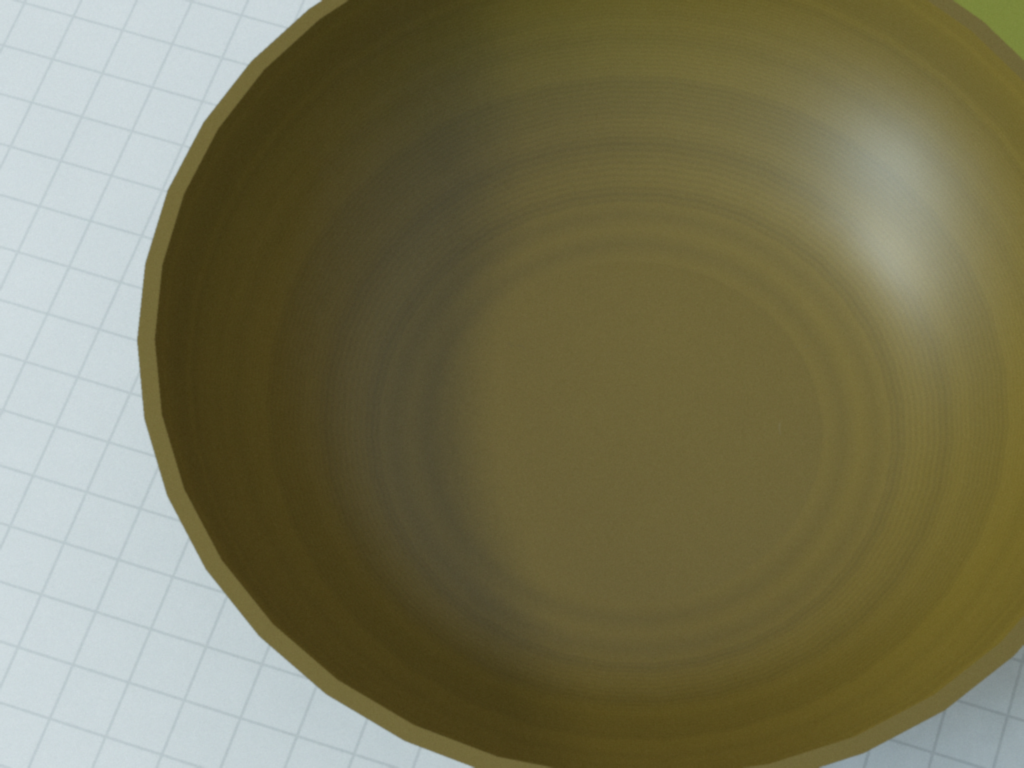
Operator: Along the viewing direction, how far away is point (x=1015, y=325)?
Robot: 494 mm
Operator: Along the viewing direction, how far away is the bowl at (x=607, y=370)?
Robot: 513 mm
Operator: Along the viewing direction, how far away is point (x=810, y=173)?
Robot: 520 mm
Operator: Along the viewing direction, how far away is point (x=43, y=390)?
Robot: 517 mm
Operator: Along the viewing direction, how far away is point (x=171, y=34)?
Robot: 552 mm
